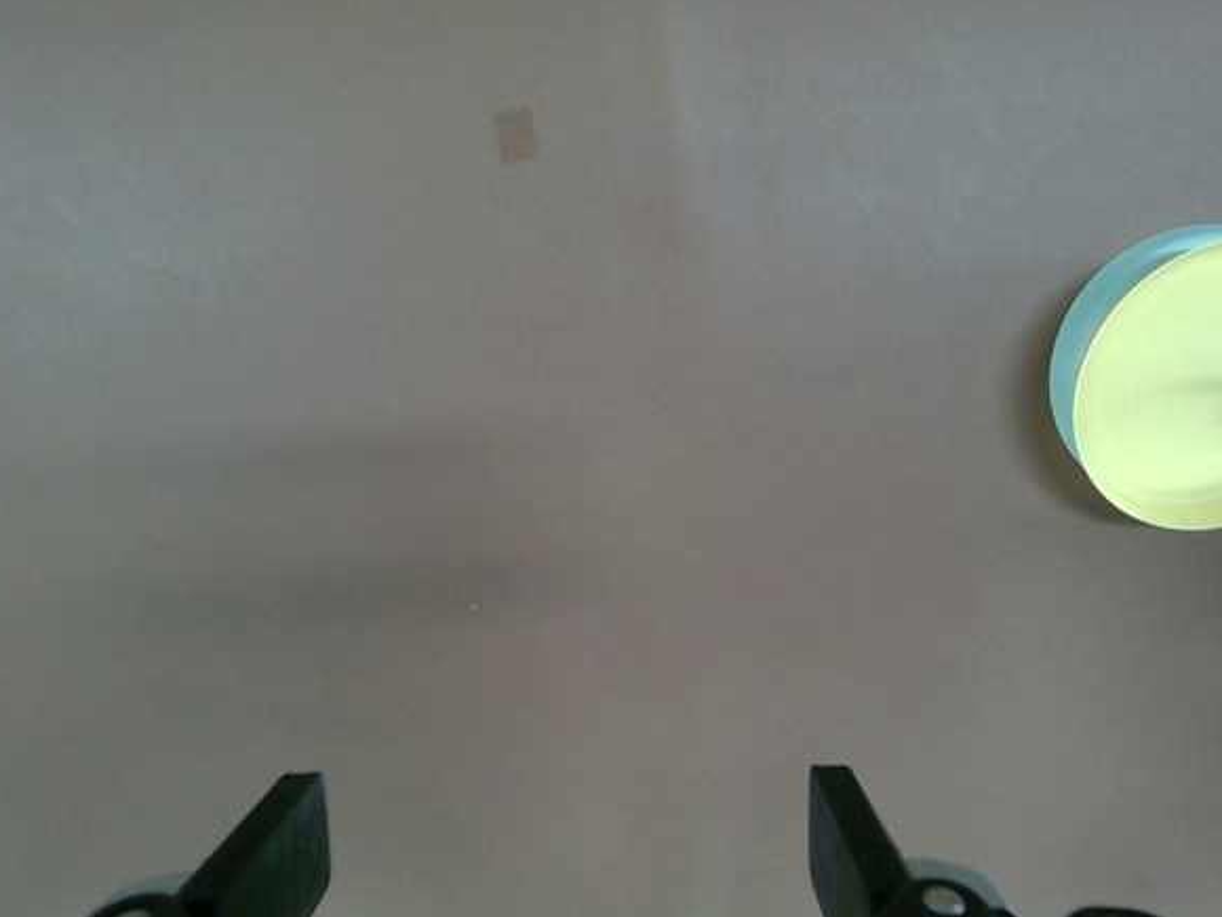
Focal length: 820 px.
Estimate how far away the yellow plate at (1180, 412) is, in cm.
52.8
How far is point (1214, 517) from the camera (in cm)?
53.5
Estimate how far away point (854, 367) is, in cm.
53.6
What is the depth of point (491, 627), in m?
0.584
